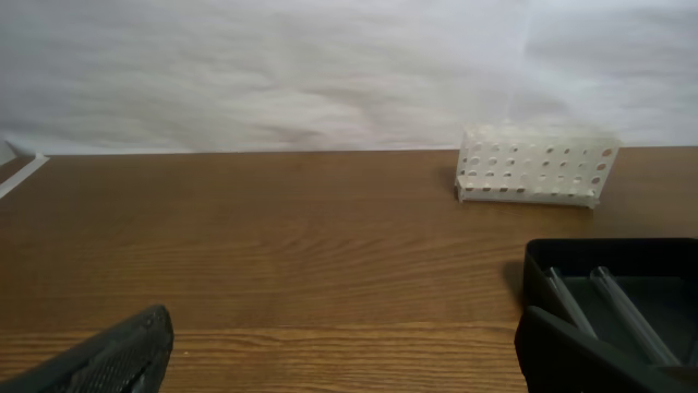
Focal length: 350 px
Q1. What left/right and up/down correction puts the test tube at (656, 348) dead ahead of the jaws? Round it.
A1. 10 in to the right / 6 in down

Q2. Compared with the jaws, is the pale rack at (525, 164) on the left or the right?
A2. right

Q3. Quick check: fingertips to the test tube at (656, 348), along the approach axis, how far? Round it.
A3. roughly 5 in

